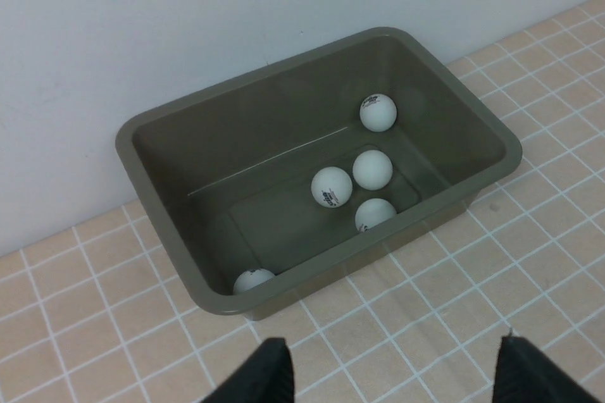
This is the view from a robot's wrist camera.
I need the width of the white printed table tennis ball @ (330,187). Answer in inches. 1.6 in
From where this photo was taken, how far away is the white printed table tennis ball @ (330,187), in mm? 543 mm
